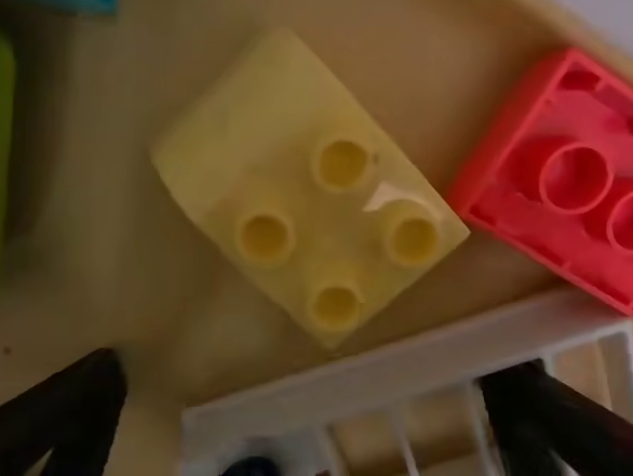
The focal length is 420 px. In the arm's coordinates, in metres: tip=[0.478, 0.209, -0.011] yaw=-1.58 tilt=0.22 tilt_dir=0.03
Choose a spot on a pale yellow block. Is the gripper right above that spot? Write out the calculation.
Pale yellow block: pixel (275, 162)
Where the gripper would land: (300, 373)
Error right in the image ≈ -0.003 m
Error up in the image ≈ 0.048 m
Image right, in the arm's axes = (cos(yaw), sin(yaw)) = (cos(-1.58), sin(-1.58)) = (-0.009, -1.000)
Image up, in the arm's axes = (-sin(yaw), cos(yaw)) = (1.000, -0.009)
Move = error right × image right + error up × image up = -0.003 × (-0.009, -1.000) + 0.048 × (1.000, -0.009) = (0.048, 0.003) m
Goal = tip + move = (0.478, 0.209) + (0.048, 0.003) = (0.526, 0.212) m
Distance to move = √(0.048² + 0.003²) = 0.048 m
Lined up (within 0.02 m)? 0.048 ≥ 0.02, so no
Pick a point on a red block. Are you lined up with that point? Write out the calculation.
Red block: pixel (547, 183)
Where the gripper would land: (300, 373)
Error right in the image ≈ 0.048 m
Error up in the image ≈ 0.043 m
Image right, in the arm's axes = (cos(yaw), sin(yaw)) = (cos(-1.58), sin(-1.58)) = (-0.009, -1.000)
Image up, in the arm's axes = (-sin(yaw), cos(yaw)) = (1.000, -0.009)
Move = error right × image right + error up × image up = 0.048 × (-0.009, -1.000) + 0.043 × (1.000, -0.009) = (0.043, -0.048) m
Goal = tip + move = (0.478, 0.209) + (0.043, -0.048) = (0.521, 0.161) m
Distance to move = √(0.043² + (-0.048)²) = 0.064 m
Lined up (within 0.02 m)? 0.064 ≥ 0.02, so no
